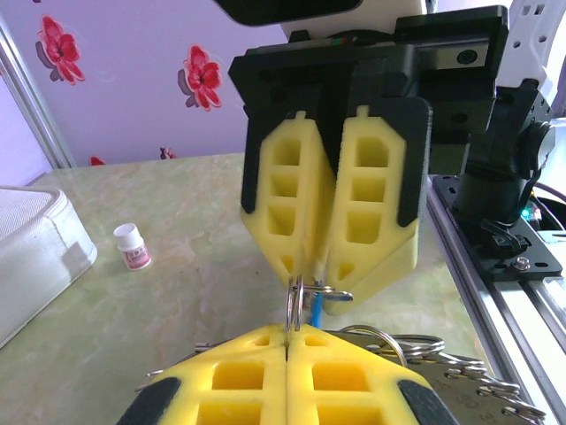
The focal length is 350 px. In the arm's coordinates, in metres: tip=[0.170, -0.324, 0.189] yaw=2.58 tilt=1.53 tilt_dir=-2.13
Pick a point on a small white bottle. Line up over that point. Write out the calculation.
Small white bottle: pixel (133, 247)
Spot straight below the gripper: below the picture
Error right in the picture ≈ -0.200 m
Error up in the picture ≈ 0.248 m
Picture right, in the arm's axes = (cos(yaw), sin(yaw)) = (cos(2.58), sin(2.58)) = (-0.846, 0.533)
Picture up, in the arm's axes = (-sin(yaw), cos(yaw)) = (-0.533, -0.846)
Move = error right × picture right + error up × picture up = -0.200 × (-0.846, 0.533) + 0.248 × (-0.533, -0.846) = (0.037, -0.316) m
New position = tip + move = (0.170, -0.324) + (0.037, -0.316) = (0.207, -0.640) m
Distance to move = √(0.037² + (-0.316)²) = 0.318 m
Lined up before moving (within 0.02 m)? 0.318 ≥ 0.02, so no
